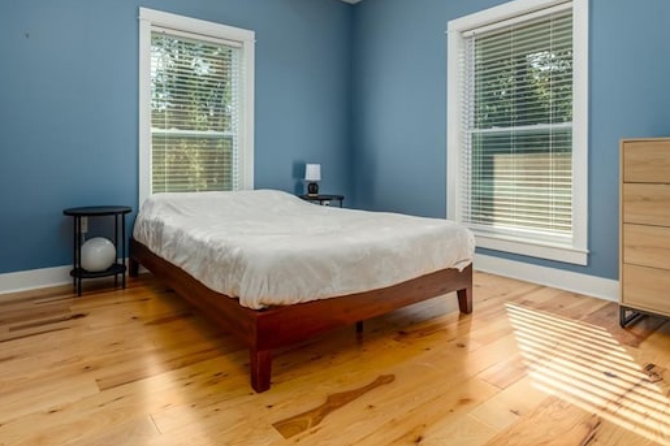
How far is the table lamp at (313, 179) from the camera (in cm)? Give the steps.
Opposite edges: (312, 163), (312, 195)
True size ≈ 34.3 cm
Size in the image = 195 − 163 = 32 px
Focal length ≈ 400 px
Depth = focal length × true size / size in the image = 400 × 34.3 / 32 = 428.7 cm
